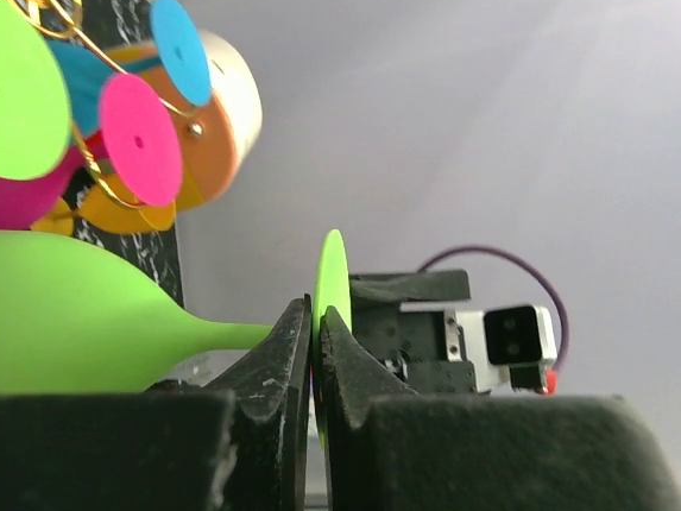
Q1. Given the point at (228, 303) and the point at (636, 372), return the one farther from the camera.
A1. the point at (228, 303)

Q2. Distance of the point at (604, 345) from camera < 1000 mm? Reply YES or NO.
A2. YES

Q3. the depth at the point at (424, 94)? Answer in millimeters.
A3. approximately 833 mm

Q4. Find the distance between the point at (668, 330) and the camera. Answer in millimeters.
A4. approximately 741 mm

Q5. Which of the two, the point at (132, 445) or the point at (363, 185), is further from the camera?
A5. the point at (363, 185)

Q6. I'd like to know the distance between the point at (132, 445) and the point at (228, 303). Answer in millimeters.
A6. approximately 926 mm

